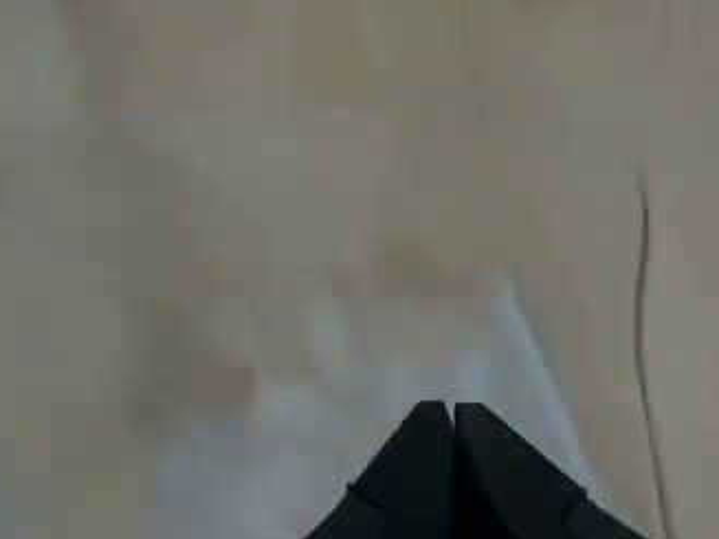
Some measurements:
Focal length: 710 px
The distance between the lens and the spot at (45, 104) is 29 cm.
In the real scene, the spot at (45, 104) and the spot at (623, 456) are separated by 26 cm, point to point.
By my estimate, the spot at (205, 386) is 25 cm from the camera.
Measured point to point, the spot at (205, 386) and the spot at (412, 284) are 8 cm apart.
